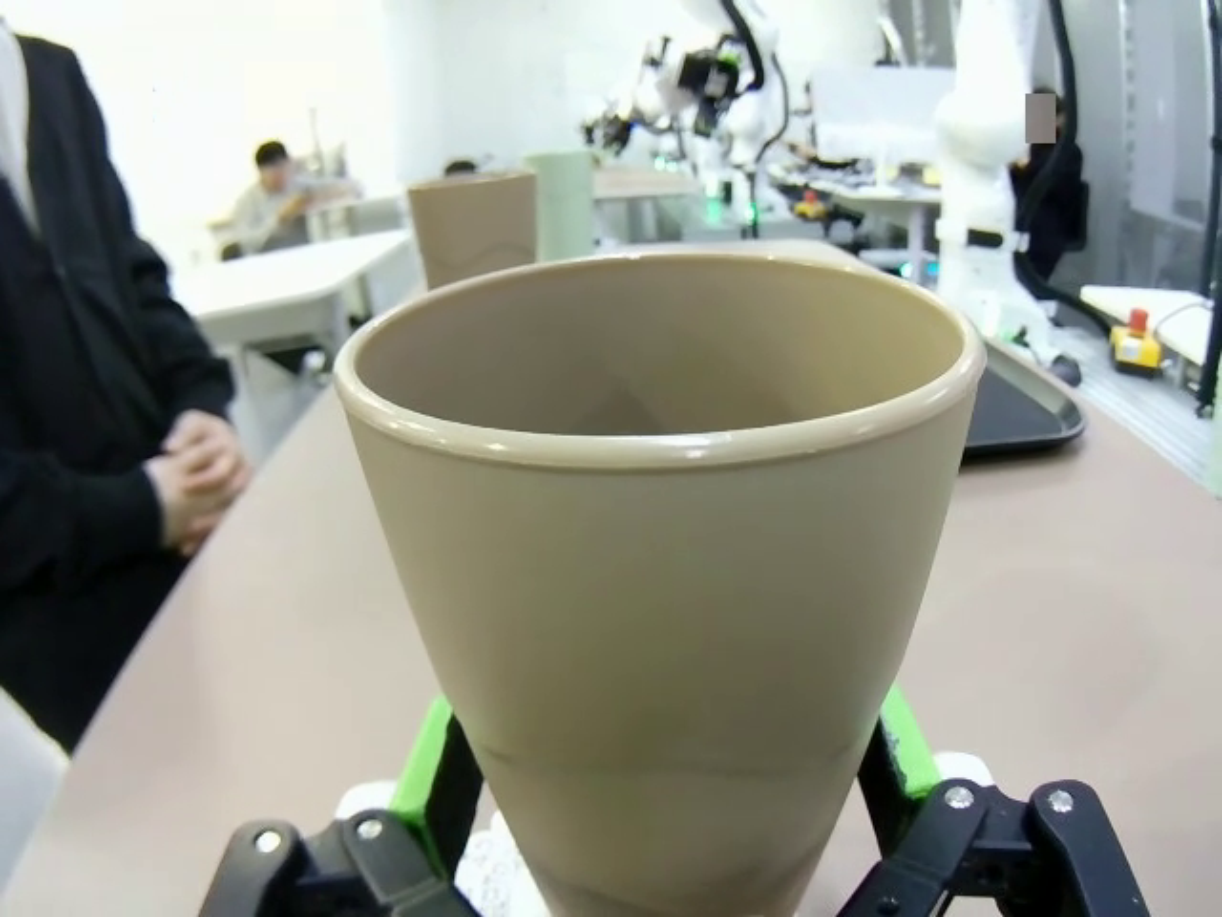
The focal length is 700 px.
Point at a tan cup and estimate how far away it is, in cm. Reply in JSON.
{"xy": [472, 220], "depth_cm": 40.1}
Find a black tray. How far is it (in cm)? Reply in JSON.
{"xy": [1024, 415], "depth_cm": 41.7}
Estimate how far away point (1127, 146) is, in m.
2.603
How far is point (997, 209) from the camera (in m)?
0.799
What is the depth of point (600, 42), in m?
4.180
